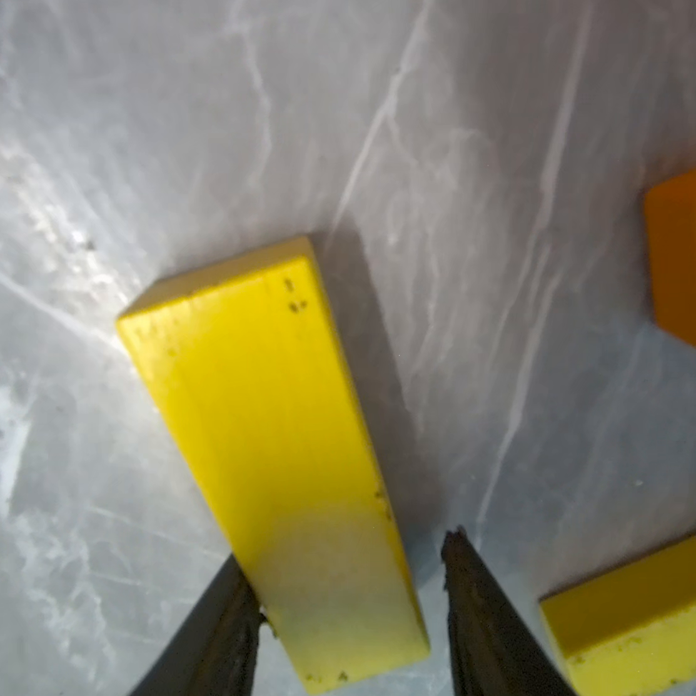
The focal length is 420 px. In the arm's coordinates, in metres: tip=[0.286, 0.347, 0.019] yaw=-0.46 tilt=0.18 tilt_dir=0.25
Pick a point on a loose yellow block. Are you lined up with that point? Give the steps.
Loose yellow block: pixel (263, 420)
Spot straight below the gripper: (358, 559)
Error right in the picture: about -0.018 m
Error up in the picture: about 0.043 m
Picture right, in the arm's axes = (cos(yaw), sin(yaw)) = (cos(-0.46), sin(-0.46)) = (0.896, -0.444)
Picture up, in the arm's axes = (-sin(yaw), cos(yaw)) = (0.444, 0.896)
Move = error right * picture right + error up * picture up = -0.018 * (0.896, -0.444) + 0.043 * (0.444, 0.896) = (0.003, 0.047) m
Goal = tip + move = (0.286, 0.347) + (0.003, 0.047) = (0.289, 0.394) m
Distance to move = sqrt(0.003^2 + 0.047^2) = 0.047 m
Lined up (within 0.02 m)? 0.047 >= 0.02, so no
